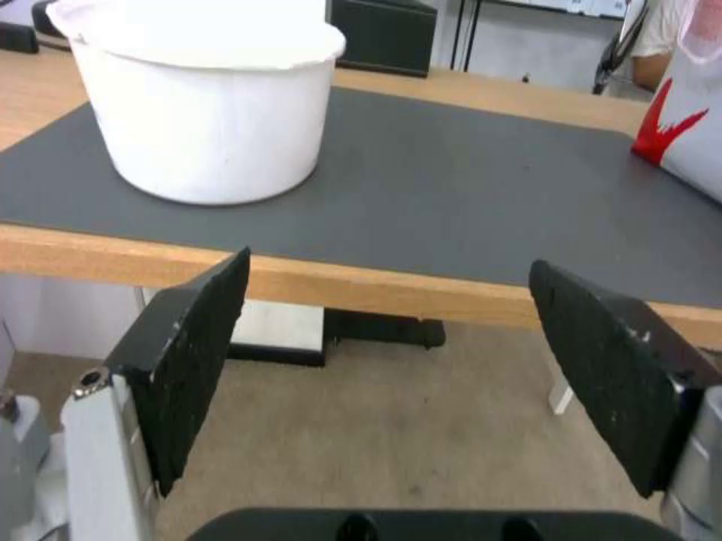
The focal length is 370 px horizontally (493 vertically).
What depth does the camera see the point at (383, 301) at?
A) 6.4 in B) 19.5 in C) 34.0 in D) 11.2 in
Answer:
D
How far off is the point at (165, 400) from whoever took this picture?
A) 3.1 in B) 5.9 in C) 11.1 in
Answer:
A
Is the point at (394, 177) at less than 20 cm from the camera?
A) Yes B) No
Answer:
B
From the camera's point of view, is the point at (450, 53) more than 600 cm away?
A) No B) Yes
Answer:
A
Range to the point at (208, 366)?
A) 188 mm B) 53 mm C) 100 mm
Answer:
C
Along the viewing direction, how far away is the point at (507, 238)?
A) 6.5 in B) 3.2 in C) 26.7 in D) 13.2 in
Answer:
D
